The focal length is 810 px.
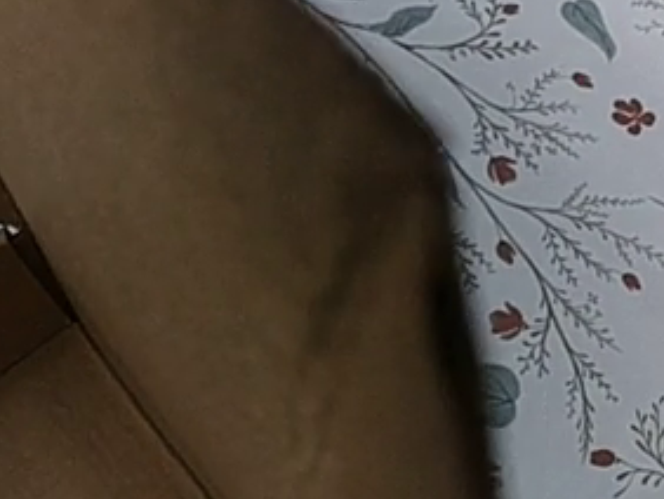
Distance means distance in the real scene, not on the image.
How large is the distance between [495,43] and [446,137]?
0.050m

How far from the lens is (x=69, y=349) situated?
0.235 meters

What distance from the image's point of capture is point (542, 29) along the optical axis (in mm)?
302

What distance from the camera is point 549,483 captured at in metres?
0.228

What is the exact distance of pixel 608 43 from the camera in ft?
0.989

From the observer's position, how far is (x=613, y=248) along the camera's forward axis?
262 millimetres

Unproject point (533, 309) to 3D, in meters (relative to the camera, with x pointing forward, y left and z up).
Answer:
(0.252, -0.064, -0.019)

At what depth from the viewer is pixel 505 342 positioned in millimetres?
247

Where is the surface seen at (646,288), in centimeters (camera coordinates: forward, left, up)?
(25.6, -10.6, -1.3)

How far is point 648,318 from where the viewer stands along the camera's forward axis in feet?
0.824

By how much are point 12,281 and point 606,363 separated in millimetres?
179

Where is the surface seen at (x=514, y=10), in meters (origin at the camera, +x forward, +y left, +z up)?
(0.306, -0.073, 0.096)

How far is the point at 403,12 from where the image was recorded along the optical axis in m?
0.303

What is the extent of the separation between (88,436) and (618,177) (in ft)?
0.650

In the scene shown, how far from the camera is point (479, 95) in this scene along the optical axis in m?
0.287
